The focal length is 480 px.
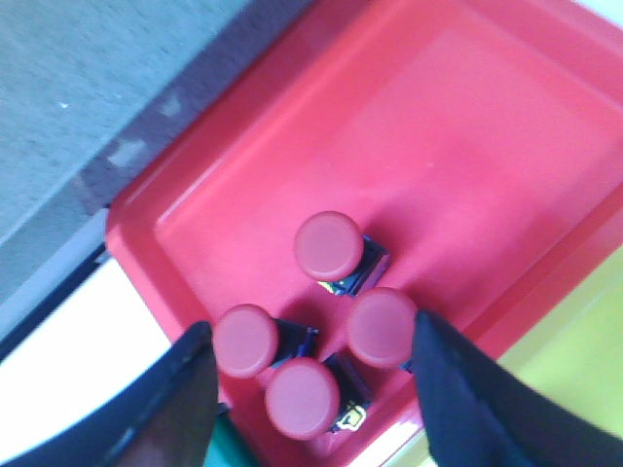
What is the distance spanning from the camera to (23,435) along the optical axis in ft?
1.229

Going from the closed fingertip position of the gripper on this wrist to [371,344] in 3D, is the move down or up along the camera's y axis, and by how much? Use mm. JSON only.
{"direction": "down", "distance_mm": 27}

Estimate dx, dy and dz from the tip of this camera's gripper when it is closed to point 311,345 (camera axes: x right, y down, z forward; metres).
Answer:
(-0.001, 0.047, 0.189)

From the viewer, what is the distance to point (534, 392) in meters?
0.079

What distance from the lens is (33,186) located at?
307 mm

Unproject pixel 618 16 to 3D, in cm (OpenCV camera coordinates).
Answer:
(19.7, -13.1, 30.6)

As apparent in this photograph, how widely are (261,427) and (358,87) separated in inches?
9.55

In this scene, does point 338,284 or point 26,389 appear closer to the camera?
point 338,284

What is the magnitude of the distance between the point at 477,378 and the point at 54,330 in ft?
1.284

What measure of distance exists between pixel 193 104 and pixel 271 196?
85 mm

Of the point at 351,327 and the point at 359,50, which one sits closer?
the point at 351,327

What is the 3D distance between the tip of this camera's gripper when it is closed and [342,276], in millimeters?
133

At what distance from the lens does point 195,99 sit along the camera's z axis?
31.6 cm

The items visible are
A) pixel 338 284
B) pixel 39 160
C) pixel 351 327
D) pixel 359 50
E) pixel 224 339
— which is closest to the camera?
pixel 351 327

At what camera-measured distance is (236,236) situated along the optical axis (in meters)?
0.358

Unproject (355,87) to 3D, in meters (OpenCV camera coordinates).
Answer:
(0.035, -0.100, 0.355)

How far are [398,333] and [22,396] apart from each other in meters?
0.324

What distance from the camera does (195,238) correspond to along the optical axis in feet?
1.213

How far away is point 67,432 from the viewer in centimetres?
7.0

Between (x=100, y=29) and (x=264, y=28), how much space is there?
0.111 metres

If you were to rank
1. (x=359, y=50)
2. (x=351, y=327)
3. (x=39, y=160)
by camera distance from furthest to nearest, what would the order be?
(x=359, y=50), (x=39, y=160), (x=351, y=327)

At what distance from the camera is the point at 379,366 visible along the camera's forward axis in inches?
9.05

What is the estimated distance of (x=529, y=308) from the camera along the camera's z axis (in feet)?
0.837

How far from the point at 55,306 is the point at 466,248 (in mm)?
324

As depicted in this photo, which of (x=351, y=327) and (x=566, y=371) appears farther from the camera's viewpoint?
(x=566, y=371)

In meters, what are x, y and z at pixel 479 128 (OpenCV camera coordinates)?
(0.112, -0.061, 0.316)

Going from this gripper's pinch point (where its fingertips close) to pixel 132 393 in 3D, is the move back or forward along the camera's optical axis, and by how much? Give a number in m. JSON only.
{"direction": "back", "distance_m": 0.035}
